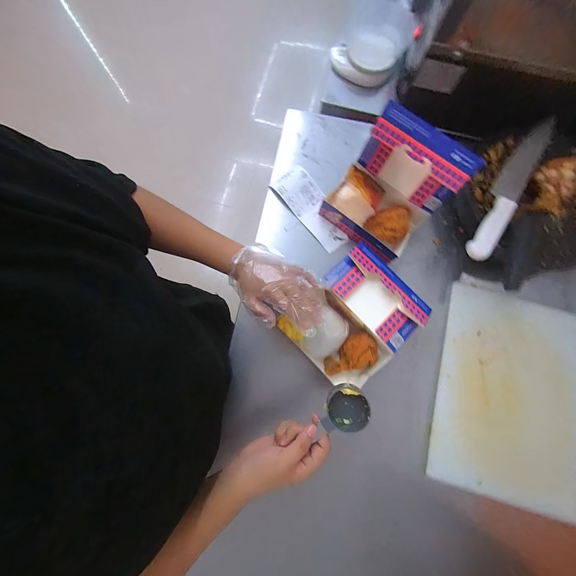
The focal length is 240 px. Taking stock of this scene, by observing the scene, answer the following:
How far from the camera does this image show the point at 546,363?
416mm

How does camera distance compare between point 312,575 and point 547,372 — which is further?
point 312,575

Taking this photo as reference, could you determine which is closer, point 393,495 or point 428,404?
point 428,404

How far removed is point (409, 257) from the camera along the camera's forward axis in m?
0.499

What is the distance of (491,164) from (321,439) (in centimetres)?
57.2

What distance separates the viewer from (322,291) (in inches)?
15.46

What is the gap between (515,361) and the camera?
1.383 ft

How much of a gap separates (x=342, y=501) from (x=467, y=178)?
2.529 ft

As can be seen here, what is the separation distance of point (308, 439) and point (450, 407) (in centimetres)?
28.4

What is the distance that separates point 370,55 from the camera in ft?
1.836

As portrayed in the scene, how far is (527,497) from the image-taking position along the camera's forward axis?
14.56 inches

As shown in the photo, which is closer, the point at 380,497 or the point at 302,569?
the point at 302,569

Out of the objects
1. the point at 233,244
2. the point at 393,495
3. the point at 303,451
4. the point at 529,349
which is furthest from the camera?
the point at 393,495

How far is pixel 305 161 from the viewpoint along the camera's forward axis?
530 millimetres

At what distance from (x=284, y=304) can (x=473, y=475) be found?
1.347 ft

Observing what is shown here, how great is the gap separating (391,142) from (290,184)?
197 millimetres

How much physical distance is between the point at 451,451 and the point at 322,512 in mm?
406

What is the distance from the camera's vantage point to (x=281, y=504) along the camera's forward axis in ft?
2.128

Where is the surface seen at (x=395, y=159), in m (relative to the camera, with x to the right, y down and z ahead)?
(0.202, -0.241, 0.454)

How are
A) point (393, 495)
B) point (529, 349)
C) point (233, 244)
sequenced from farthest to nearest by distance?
point (393, 495)
point (529, 349)
point (233, 244)

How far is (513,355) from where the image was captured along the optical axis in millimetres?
425

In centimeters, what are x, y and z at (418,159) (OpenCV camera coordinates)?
(21.4, -21.1, 39.8)

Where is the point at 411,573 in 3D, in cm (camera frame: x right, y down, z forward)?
(24.3, 56.1, 47.7)
